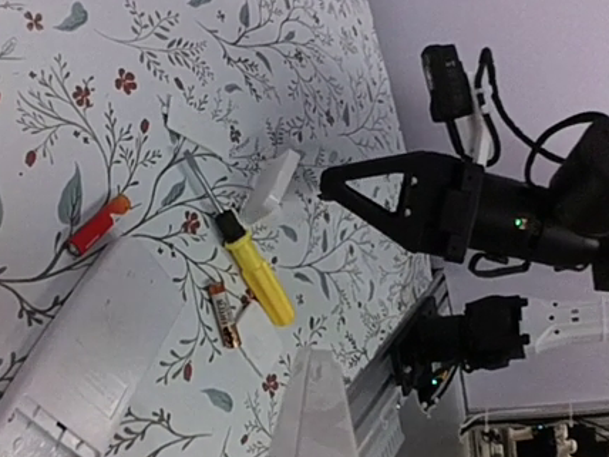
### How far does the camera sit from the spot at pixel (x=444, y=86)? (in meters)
Depth: 0.310 meters.

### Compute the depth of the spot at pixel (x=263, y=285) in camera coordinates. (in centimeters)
Its depth is about 33.1 centimeters.

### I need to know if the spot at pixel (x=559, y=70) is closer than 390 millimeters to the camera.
no

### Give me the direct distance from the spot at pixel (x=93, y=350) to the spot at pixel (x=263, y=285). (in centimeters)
They're about 14.9 centimeters apart.

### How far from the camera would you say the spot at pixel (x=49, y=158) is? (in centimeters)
21.3 centimeters or so.

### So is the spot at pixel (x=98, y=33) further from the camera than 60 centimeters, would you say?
no

